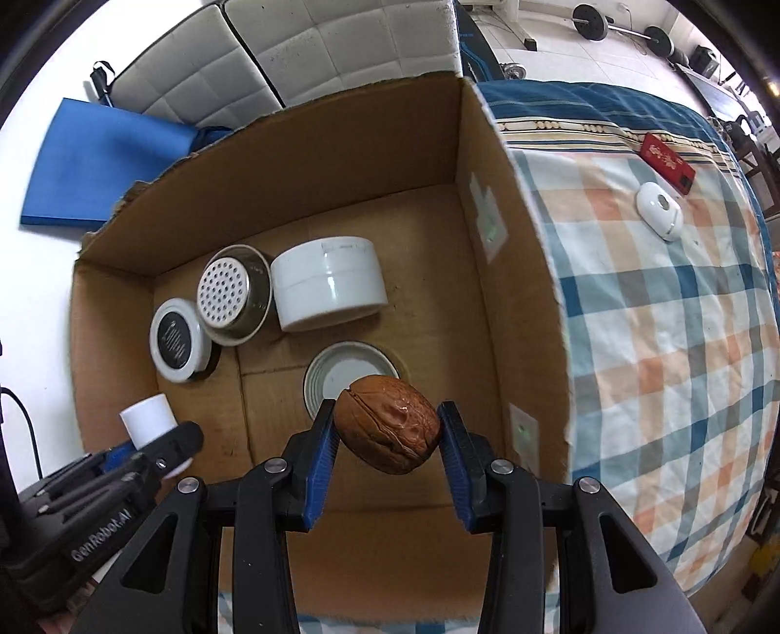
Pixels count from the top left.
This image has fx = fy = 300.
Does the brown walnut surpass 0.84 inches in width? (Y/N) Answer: Y
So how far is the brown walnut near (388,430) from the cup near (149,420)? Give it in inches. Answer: Roughly 5.1 inches
